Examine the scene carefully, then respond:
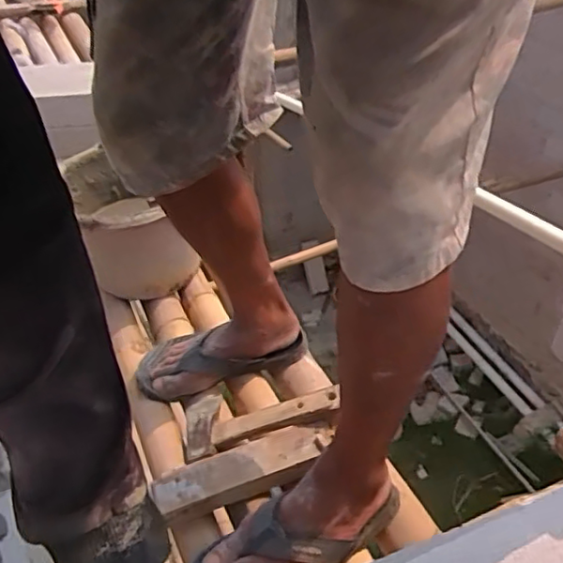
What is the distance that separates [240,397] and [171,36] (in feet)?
1.768

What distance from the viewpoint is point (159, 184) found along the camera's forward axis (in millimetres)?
595

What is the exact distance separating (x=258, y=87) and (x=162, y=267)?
502mm

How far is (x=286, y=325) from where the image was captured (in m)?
0.879

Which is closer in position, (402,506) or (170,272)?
(402,506)

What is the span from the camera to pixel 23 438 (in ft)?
1.060

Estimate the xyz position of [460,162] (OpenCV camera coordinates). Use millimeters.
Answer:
(129, -86, 446)

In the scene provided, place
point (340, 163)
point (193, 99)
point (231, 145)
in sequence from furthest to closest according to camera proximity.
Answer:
point (231, 145) → point (193, 99) → point (340, 163)

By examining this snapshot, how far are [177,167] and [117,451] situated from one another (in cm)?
31.5

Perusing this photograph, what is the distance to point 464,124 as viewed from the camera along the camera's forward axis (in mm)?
429

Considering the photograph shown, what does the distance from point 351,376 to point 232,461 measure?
0.240 meters

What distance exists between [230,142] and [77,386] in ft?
1.096

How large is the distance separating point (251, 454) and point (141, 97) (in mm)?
438

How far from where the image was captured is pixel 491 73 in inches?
16.97

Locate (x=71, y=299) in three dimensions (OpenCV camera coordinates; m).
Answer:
(-0.118, 0.010, 0.339)

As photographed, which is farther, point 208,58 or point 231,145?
point 231,145

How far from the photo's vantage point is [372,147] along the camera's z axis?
15.71 inches

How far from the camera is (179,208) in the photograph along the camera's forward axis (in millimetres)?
666

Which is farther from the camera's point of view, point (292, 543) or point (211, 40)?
point (292, 543)

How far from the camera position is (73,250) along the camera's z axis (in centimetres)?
35.0

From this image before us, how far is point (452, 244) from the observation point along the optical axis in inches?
19.12

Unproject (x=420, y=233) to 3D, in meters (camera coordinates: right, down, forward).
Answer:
(0.099, -0.034, 0.438)

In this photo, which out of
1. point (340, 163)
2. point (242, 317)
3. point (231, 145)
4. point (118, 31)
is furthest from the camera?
point (242, 317)
